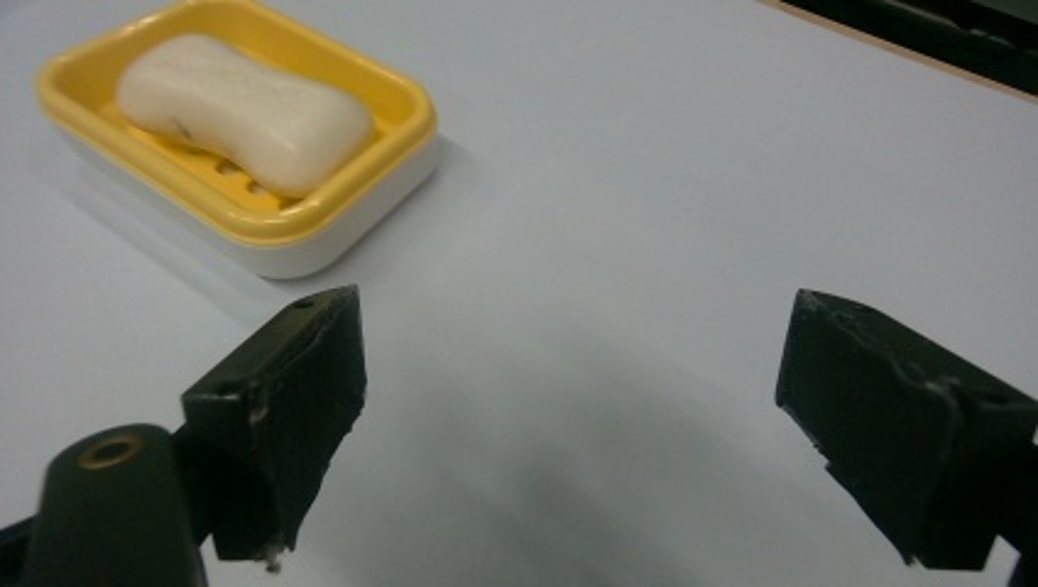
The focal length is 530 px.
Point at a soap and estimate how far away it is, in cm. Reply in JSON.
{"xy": [199, 94], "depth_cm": 18.6}
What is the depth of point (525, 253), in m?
0.21
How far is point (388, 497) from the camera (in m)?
0.16
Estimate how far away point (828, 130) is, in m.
0.28
